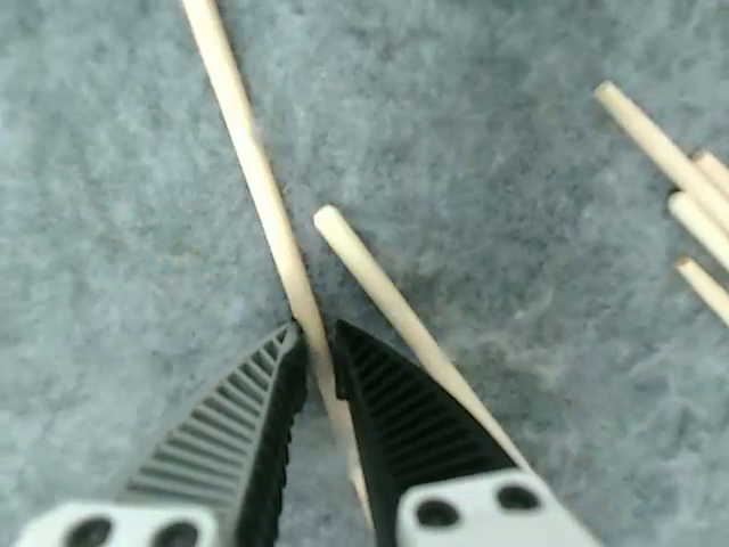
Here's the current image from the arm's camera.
The camera sees pixel x=210, y=270 at a depth of 5 in.
Measured from the camera, the farther of pixel x=243, y=424 and pixel x=517, y=172 is pixel x=517, y=172.
The distance between the lens and pixel x=202, y=423 is 4 in.
